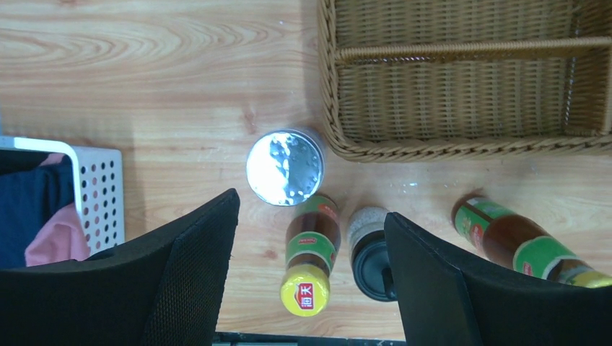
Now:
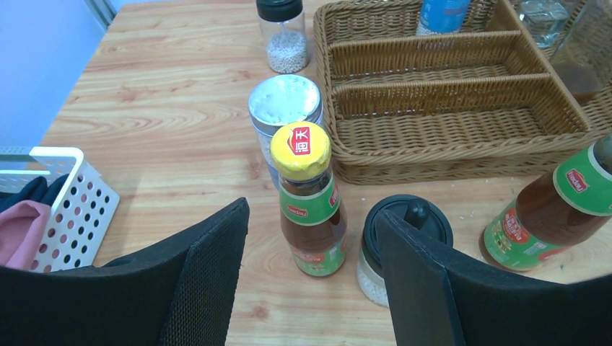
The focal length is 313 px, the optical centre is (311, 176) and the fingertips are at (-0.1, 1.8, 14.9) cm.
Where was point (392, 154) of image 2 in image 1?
[394, 153]
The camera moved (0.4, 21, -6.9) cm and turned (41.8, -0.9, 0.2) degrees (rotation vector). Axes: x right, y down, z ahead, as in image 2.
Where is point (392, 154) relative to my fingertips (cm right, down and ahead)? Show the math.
In image 1: (394, 153)
Lens distortion: small
Corrected for the turn = (394, 153) rotated by (-41.8, 0.9, -0.2) degrees = (422, 417)
Parallax in y = 417 − 154 = 263 px
Pixels from centre = 417 − 176 = 241 px
Depth = (focal length × move down − pixels from centre × move ahead) / parallax = (313 × 21 − 241 × (-6.9)) / 263 = (6573 − (-1662.9)) / 263 = 8235.9 / 263 = 31.3 cm
Right of the camera = (x − centre x) × depth / focal length = (392 − 311) × 31.3 / 313 = 8.1 cm
Down from the camera = (y − centre y) × depth / focal length = (154 − 176) × 31.3 / 313 = -2.2 cm
From the fingertips = (right, down, depth) − fingertips = (8.1, -2.2, 31.3) − (-0.1, 1.8, 14.9) = (8.2, -4.0, 16.4) cm
Between the fingers? no
